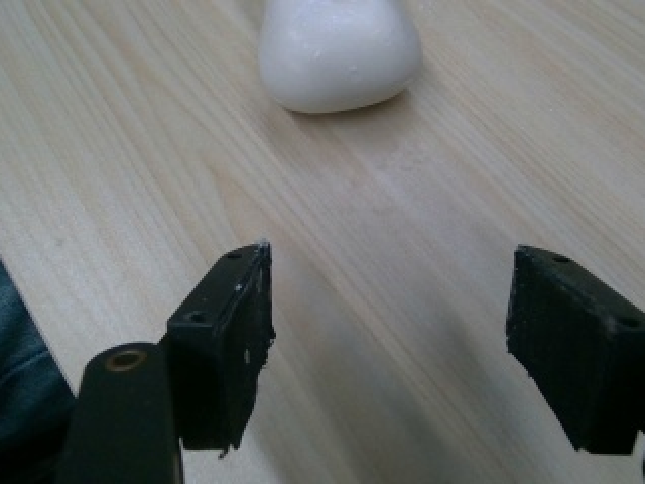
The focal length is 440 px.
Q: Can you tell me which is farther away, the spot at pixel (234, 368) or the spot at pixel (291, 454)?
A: The spot at pixel (291, 454).
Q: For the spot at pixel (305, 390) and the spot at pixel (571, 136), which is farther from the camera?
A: The spot at pixel (571, 136).
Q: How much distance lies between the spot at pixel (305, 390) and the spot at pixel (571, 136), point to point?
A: 12.3 cm.
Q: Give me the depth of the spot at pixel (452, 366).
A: 12.5 cm.
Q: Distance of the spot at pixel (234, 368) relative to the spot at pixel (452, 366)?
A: 7.5 cm.
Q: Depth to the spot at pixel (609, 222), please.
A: 13.7 cm.
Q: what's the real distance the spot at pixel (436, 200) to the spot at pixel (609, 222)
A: 5.7 cm.
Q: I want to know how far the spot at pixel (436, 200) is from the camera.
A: 14.2 cm.
